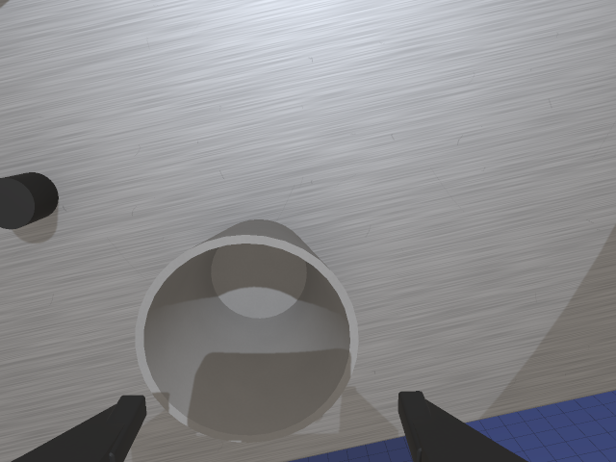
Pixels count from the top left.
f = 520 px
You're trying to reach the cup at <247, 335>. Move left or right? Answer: left
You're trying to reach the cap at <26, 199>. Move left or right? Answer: left
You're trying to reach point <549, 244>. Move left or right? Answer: right
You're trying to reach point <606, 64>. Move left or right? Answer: right
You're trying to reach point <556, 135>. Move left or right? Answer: right
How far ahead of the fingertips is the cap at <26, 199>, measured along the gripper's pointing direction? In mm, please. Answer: 95 millimeters
